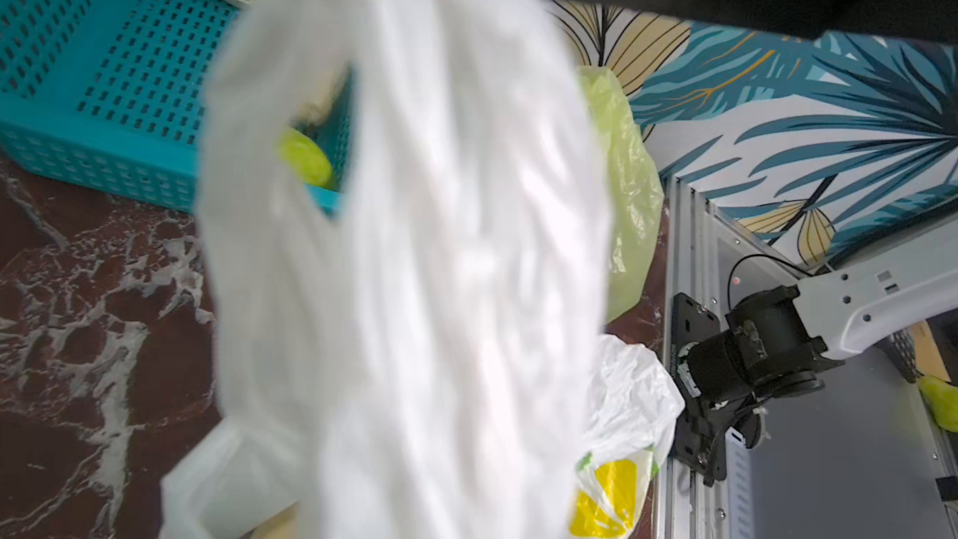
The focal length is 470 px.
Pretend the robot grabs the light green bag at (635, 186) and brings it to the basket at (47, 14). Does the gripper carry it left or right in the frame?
left
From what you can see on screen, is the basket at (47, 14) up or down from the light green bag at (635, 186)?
up
